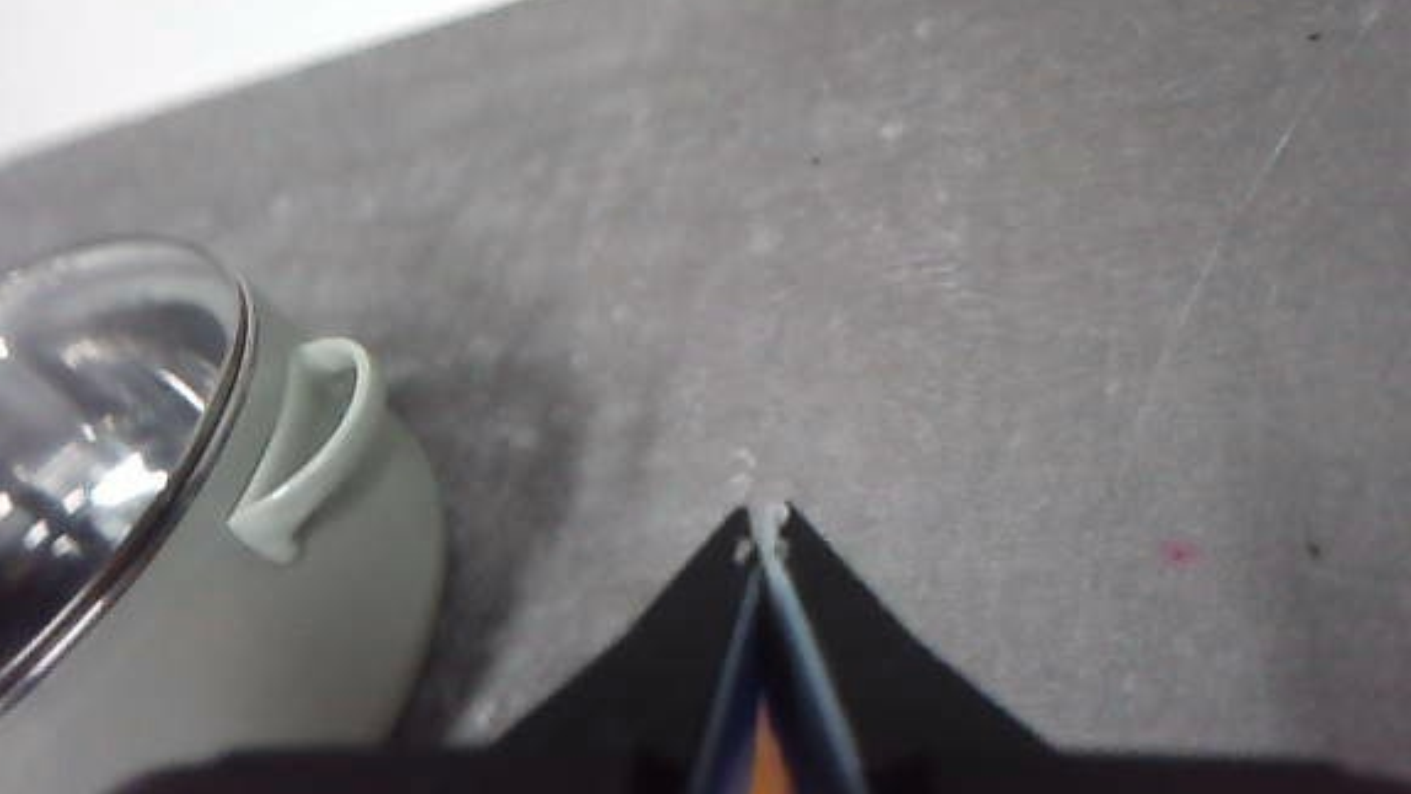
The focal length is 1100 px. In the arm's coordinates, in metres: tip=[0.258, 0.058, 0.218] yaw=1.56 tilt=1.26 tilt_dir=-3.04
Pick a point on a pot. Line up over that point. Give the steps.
Pot: at (306, 620)
Where the gripper would land: below the picture
Offset right in the picture ≈ -0.189 m
Offset up in the picture ≈ 0.113 m
Picture right, in the arm's axes = (cos(yaw), sin(yaw)) = (cos(1.56), sin(1.56)) = (0.011, 1.000)
Picture up, in the arm's axes = (-sin(yaw), cos(yaw)) = (-1.000, 0.011)
Move = offset right · picture right + offset up · picture up = -0.189 · (0.011, 1.000) + 0.113 · (-1.000, 0.011) = (-0.115, -0.188) m
Target = tip + move = (0.258, 0.058) + (-0.115, -0.188) = (0.143, -0.130) m
Length of the move = √((-0.115)² + (-0.188)²) = 0.220 m
Lined up before moving (within 0.02 m)? 0.220 ≥ 0.02, so no
